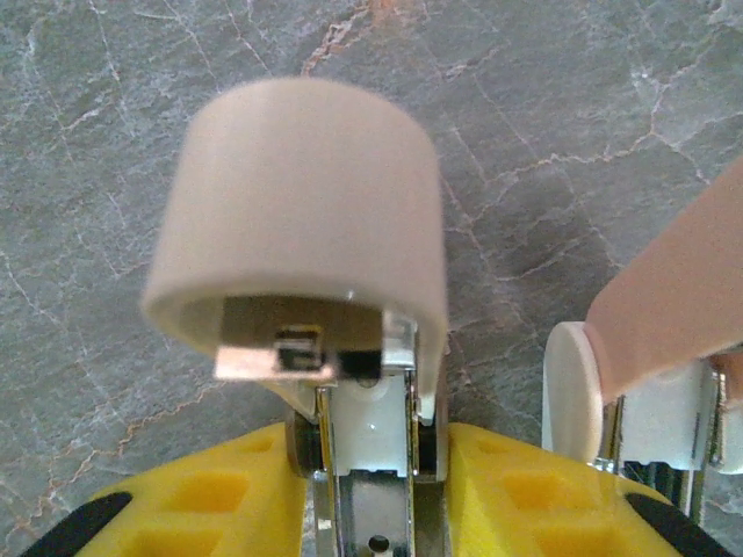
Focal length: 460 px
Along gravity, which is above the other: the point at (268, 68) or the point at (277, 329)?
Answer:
point at (277, 329)
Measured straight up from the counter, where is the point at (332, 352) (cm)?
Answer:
4.7
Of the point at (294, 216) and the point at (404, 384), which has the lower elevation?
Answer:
point at (404, 384)
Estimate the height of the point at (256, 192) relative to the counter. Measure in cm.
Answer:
4.9
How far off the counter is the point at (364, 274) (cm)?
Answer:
5.1
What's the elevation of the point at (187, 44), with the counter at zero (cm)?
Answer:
0.0
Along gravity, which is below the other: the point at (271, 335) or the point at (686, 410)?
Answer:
point at (686, 410)
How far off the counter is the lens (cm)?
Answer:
9.6
